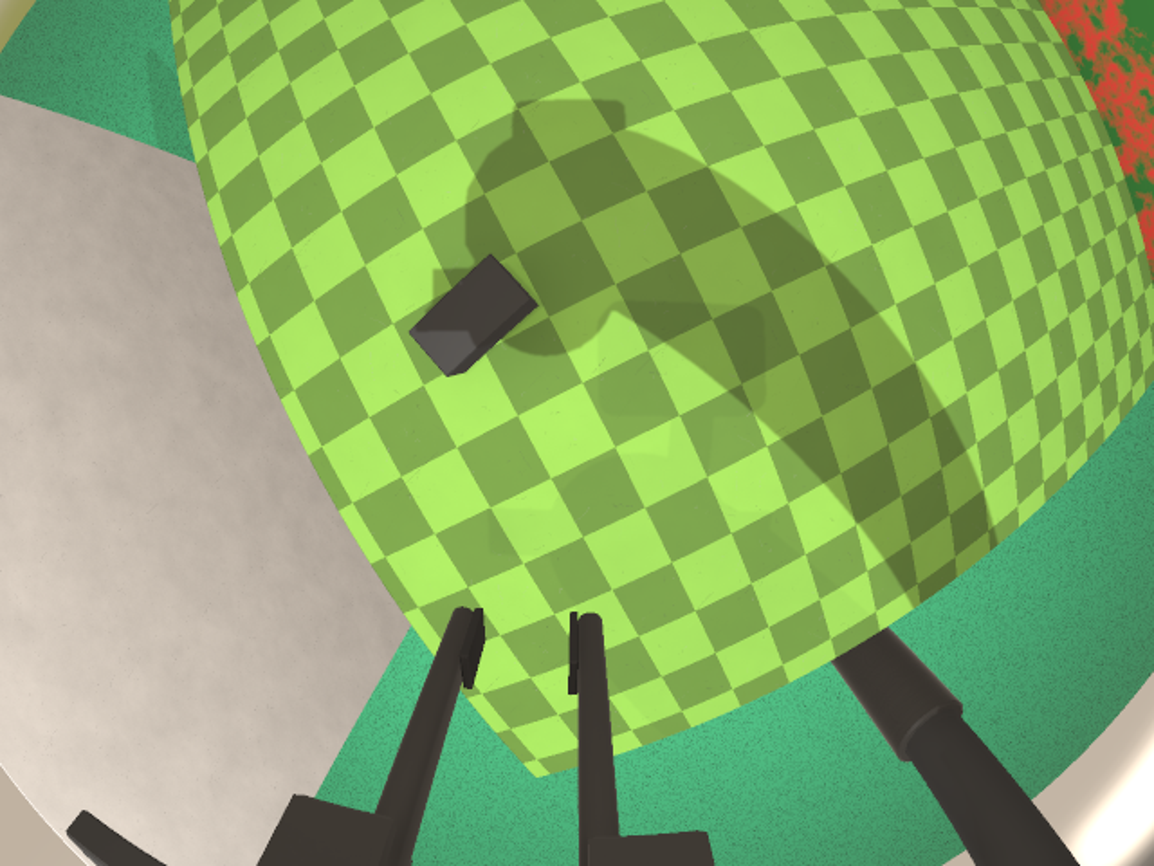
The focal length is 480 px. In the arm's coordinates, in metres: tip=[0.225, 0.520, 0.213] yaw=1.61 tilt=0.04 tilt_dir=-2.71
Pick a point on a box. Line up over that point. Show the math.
Box: at (473, 316)
Where the gripper would land: (562, 445)
Gap right in the image: about -0.047 m
Gap up in the image: about 0.078 m
Image right, in the arm's axes = (cos(yaw), sin(yaw)) = (cos(1.61), sin(1.61)) = (-0.039, 0.999)
Image up, in the arm's axes = (-sin(yaw), cos(yaw)) = (-0.999, -0.039)
Move = gap right * image right + gap up * image up = -0.047 * (-0.039, 0.999) + 0.078 * (-0.999, -0.039) = (-0.076, -0.050) m
Target = tip + move = (0.225, 0.520) + (-0.076, -0.050) = (0.149, 0.470) m
Distance to move = sqrt((-0.076)^2 + (-0.050)^2) = 0.091 m
Already lined up (within 0.02 m)? 0.091 >= 0.02, so no
